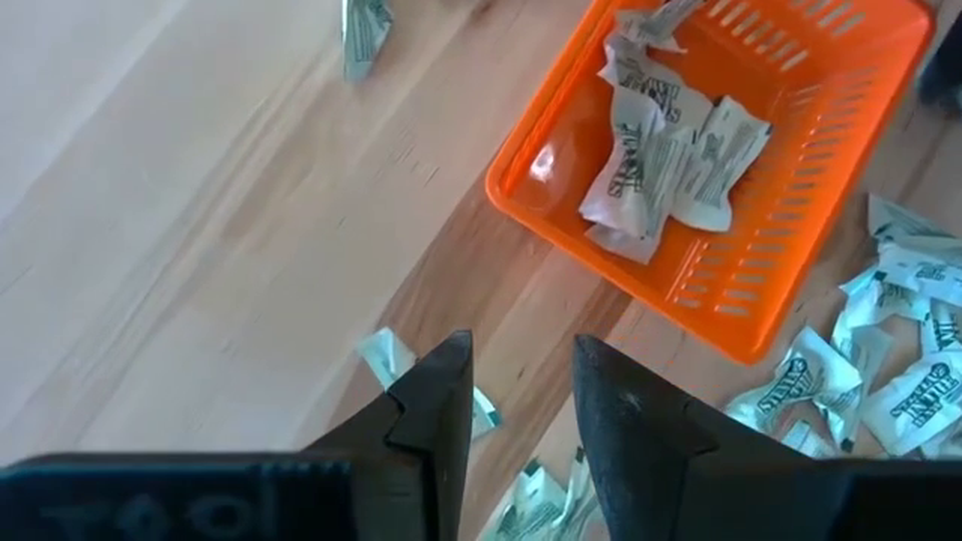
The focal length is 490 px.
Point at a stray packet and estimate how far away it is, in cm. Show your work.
Position in the image: (737, 134)
Edges: (694, 227), (746, 109)
Apparent size = sqrt((746 - 694)**2 + (227 - 109)**2) = 129 px
Physical size ~ 6.0 cm
Depth = focal length * physical size / apparent size = 490 * 6.0 / 129 = 22.8 cm
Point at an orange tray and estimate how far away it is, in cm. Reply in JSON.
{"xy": [813, 59], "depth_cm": 21.3}
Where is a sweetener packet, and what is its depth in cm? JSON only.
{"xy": [813, 373], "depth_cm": 22.8}
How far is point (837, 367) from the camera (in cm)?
22.7
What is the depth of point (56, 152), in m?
0.184
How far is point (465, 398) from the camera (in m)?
0.094
